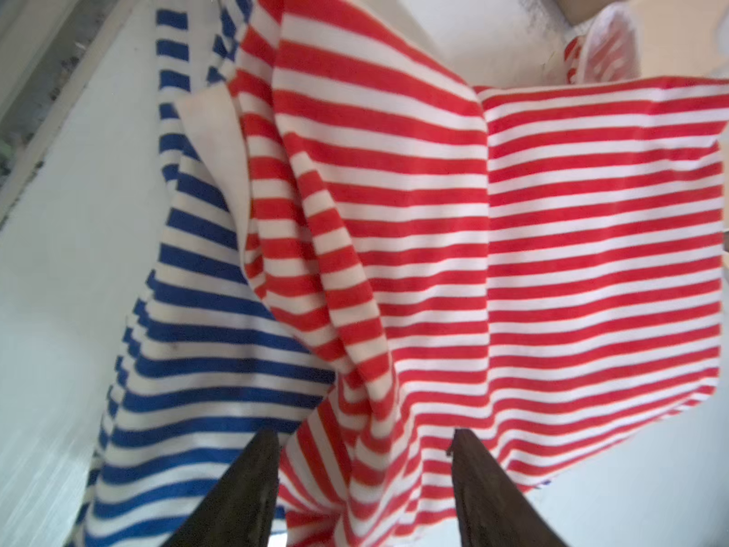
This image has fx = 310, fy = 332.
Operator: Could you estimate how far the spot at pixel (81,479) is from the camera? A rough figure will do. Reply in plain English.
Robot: From the viewpoint of this photo, the spot at pixel (81,479) is 107 millimeters away.
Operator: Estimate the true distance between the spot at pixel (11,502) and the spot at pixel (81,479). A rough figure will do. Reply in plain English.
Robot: The spot at pixel (11,502) and the spot at pixel (81,479) sit about 18 millimeters from each other.
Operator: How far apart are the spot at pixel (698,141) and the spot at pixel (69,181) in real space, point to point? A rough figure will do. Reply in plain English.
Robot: In the real scene, the spot at pixel (698,141) and the spot at pixel (69,181) are separated by 241 millimeters, point to point.
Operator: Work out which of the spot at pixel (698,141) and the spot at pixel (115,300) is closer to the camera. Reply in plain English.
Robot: In the comparison between the spot at pixel (698,141) and the spot at pixel (115,300), the closer to the camera is the spot at pixel (115,300).
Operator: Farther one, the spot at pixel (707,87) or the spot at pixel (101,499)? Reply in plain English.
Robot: Looking at the spot at pixel (707,87) and the spot at pixel (101,499), the one further back is the spot at pixel (707,87).
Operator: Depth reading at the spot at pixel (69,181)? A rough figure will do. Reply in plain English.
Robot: Along the camera's viewing axis, the spot at pixel (69,181) is 98 millimeters out.
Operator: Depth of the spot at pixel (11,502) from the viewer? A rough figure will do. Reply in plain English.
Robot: The z-distance from the camera to the spot at pixel (11,502) is 100 millimeters.
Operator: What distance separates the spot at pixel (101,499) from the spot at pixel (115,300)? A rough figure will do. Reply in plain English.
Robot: Measured point to point, the spot at pixel (101,499) and the spot at pixel (115,300) are 56 millimeters apart.
